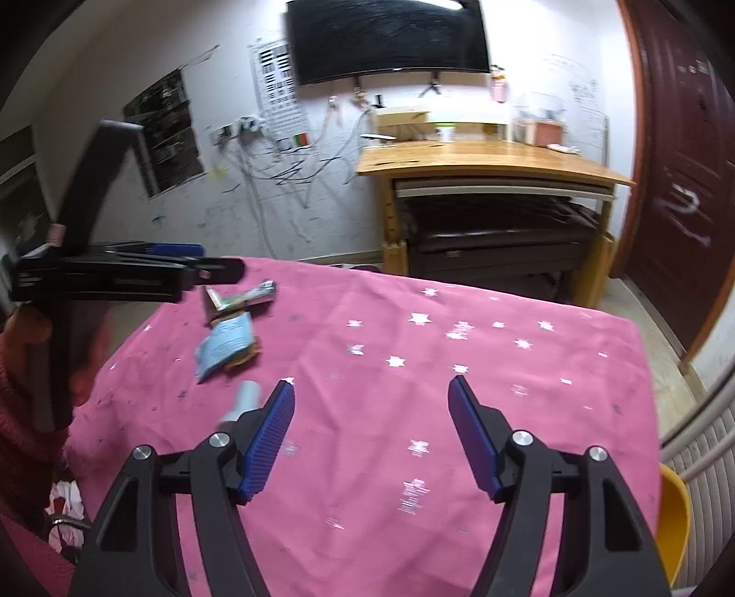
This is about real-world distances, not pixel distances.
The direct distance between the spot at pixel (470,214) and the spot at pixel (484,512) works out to 1.138 m.
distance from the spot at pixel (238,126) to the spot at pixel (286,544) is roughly 1.721 m
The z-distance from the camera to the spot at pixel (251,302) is 0.273 m.
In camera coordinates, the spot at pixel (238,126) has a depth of 1.184 m.
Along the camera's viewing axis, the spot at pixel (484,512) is 0.119 m out.
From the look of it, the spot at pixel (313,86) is 1.075 m from the camera.
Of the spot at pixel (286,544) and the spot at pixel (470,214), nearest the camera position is the spot at pixel (286,544).
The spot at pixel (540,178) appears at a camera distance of 0.791 m.
